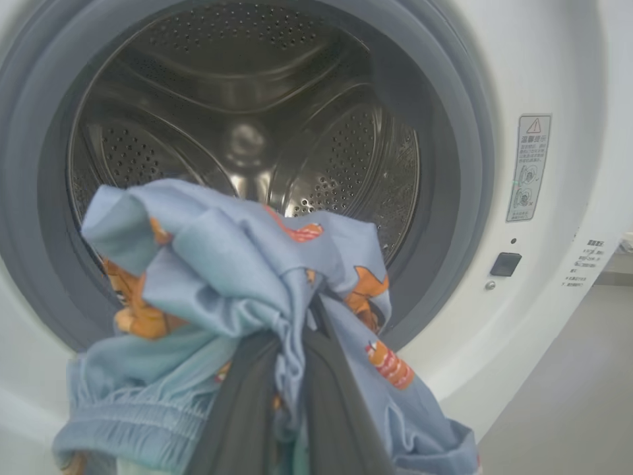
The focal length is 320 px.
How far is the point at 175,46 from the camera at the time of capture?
38.3 cm

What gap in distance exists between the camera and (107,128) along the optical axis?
41.6 cm

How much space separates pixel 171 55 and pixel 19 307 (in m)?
0.330

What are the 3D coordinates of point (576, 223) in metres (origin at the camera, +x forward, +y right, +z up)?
(0.248, 0.191, 0.010)

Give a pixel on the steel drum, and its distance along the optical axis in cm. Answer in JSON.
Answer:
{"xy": [245, 119], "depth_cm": 46.8}

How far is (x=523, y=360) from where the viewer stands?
32.4 centimetres

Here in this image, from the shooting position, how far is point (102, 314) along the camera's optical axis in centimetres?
23.3

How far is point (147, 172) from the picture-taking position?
46.1 cm

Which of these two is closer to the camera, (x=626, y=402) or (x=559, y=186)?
(x=559, y=186)

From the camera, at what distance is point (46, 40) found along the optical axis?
13.2 centimetres

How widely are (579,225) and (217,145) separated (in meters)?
0.429

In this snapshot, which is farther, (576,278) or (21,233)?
(576,278)

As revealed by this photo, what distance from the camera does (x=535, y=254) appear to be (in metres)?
0.272

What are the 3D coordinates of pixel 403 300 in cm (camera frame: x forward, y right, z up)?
(28.4, 7.2, -5.4)

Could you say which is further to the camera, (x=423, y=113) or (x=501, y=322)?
(x=501, y=322)

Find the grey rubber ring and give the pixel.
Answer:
[456, 172]

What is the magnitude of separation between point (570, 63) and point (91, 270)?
354 mm

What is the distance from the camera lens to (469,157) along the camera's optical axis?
0.701ft

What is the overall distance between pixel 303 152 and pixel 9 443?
462 millimetres
